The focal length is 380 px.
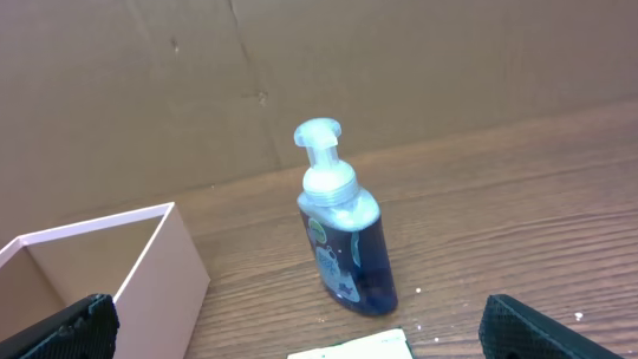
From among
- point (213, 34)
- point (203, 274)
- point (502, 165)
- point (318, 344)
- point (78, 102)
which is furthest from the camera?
point (78, 102)

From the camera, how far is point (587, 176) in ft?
1.457

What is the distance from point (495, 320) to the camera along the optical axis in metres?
0.091

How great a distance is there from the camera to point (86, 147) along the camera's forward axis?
0.612 m

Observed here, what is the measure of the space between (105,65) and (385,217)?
464 millimetres

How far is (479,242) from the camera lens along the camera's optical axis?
38.5 cm

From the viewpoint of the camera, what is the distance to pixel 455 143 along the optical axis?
1.942ft

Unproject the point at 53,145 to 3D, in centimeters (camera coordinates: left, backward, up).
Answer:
(44.6, -61.0, 5.6)

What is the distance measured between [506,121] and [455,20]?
0.175m

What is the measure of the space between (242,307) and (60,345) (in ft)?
1.040

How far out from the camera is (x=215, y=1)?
520 millimetres

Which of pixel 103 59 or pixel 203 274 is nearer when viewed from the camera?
pixel 203 274

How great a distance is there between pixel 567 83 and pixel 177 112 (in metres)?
0.586

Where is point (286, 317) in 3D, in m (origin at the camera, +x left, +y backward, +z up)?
(0.030, -0.351, -0.126)

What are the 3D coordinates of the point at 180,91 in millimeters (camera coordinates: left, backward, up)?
(213, -573, 135)

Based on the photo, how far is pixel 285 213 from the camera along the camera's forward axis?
518 mm

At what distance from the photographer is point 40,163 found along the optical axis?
0.625 m

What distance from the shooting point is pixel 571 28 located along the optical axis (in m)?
0.546

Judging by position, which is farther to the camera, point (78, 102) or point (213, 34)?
point (78, 102)

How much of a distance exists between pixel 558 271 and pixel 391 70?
0.346m

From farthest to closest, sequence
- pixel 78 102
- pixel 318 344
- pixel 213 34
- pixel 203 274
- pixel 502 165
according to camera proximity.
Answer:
pixel 78 102 > pixel 213 34 > pixel 502 165 > pixel 203 274 > pixel 318 344

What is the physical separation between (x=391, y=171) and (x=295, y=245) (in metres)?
0.191

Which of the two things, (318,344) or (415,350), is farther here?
(318,344)
